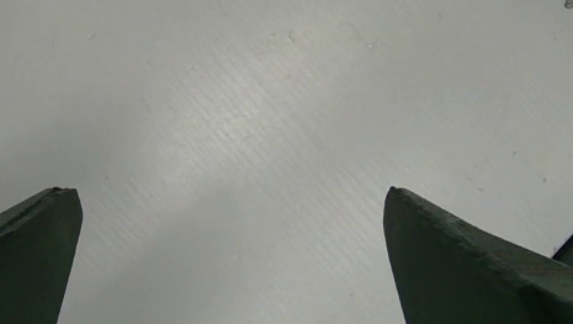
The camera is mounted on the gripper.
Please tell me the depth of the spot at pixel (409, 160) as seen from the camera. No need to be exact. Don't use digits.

Thirty-five centimetres

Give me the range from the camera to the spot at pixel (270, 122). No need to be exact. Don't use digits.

Thirty-three centimetres

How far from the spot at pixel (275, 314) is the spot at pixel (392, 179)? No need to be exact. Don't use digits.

Eleven centimetres

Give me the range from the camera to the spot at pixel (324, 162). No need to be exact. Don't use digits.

Thirty-four centimetres

